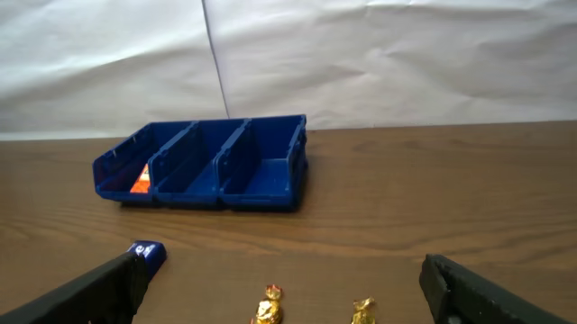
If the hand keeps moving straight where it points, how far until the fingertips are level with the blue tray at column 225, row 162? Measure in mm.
Projected onto the approach axis, the distance from the fingertips to the blue tray at column 225, row 162 comes to 275 mm.
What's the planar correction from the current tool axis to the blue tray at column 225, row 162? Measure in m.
The in-plane displacement from the gripper axis to the blue tray at column 225, row 162 amounts to 0.087 m left and 0.111 m down.
